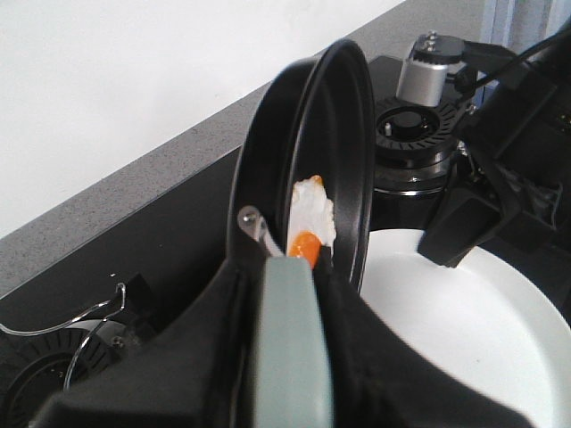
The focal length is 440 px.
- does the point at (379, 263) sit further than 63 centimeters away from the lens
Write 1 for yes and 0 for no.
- 0
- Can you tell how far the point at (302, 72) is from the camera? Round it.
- 17 centimeters
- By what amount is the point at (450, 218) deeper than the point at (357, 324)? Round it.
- 21 centimeters
